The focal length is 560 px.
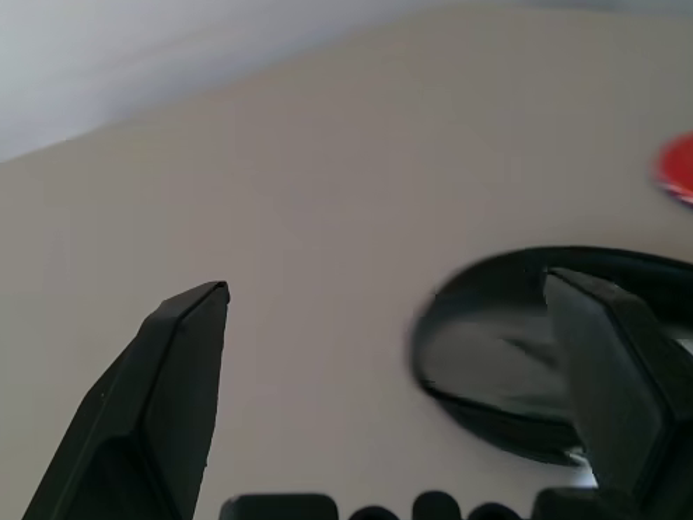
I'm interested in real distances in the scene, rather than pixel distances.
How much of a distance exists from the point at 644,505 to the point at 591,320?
3.2 cm

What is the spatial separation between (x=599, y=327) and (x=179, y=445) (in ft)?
0.25

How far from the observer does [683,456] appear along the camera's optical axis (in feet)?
0.25

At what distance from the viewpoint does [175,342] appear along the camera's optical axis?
0.314 feet

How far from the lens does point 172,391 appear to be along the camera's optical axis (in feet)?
0.30

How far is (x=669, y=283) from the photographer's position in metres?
0.34

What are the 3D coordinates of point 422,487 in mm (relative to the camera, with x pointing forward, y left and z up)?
(277, -38, -115)

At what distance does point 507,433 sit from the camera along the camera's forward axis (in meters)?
0.28

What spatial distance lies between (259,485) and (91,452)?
23.7 cm

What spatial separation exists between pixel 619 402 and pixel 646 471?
0.039 ft

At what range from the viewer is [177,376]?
94mm

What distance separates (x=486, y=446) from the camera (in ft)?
0.96

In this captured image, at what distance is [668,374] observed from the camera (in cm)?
8.1

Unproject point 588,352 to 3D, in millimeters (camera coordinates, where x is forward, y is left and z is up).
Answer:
(100, -44, -17)

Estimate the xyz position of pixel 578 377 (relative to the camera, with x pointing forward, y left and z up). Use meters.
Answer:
(0.104, -0.044, -0.022)

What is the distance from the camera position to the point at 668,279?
1.107 feet
